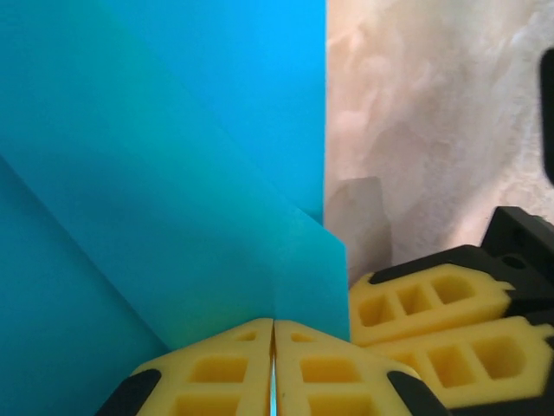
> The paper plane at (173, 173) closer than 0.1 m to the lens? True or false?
true
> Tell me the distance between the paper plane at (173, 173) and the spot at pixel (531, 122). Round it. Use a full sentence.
The distance from the paper plane at (173, 173) to the spot at pixel (531, 122) is 0.25 m.
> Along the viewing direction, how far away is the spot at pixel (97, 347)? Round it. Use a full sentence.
Measured from the camera, the spot at pixel (97, 347) is 0.07 m away.
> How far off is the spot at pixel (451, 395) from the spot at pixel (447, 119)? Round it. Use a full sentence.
The vector from the spot at pixel (447, 119) to the spot at pixel (451, 395) has a length of 0.11 m.
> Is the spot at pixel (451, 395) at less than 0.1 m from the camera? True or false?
true
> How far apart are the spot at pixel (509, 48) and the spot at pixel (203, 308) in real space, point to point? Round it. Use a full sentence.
The distance separating the spot at pixel (509, 48) and the spot at pixel (203, 308) is roughly 0.18 m.
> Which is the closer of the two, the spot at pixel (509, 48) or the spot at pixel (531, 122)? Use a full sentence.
From the camera's viewpoint, the closer of the spot at pixel (509, 48) and the spot at pixel (531, 122) is the spot at pixel (509, 48).
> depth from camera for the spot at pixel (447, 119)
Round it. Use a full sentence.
From the viewpoint of this photo, the spot at pixel (447, 119) is 0.14 m away.
